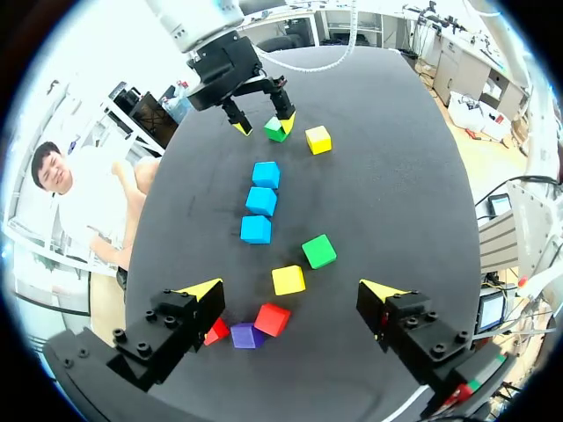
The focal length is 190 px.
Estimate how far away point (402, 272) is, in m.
0.20
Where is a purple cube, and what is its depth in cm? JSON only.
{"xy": [245, 336], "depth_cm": 18.3}
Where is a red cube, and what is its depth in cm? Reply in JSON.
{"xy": [274, 319], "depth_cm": 18.5}
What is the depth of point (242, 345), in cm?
18.0
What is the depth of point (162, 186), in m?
0.35
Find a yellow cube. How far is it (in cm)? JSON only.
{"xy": [288, 280], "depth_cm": 19.8}
